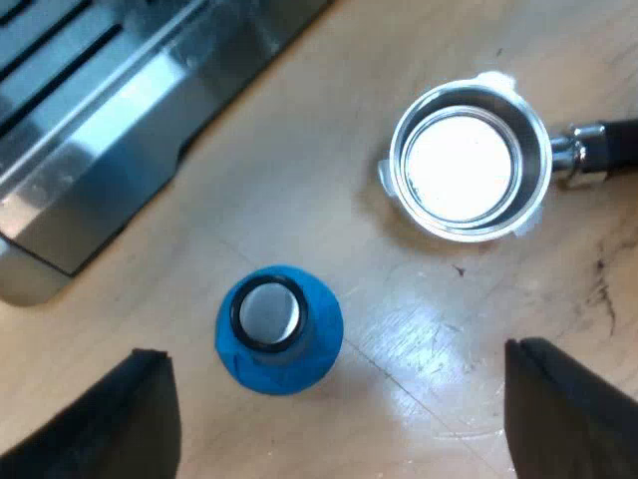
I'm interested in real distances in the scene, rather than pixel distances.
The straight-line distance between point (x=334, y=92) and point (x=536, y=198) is 105 mm.
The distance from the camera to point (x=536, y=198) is 222 mm.
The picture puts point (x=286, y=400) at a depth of 244 mm.
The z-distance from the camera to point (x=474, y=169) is 244 mm.
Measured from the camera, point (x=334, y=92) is 275 mm away.
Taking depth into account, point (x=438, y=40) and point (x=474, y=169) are 75 mm apart.
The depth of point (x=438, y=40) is 282 mm.
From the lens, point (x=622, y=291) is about 258 mm away.
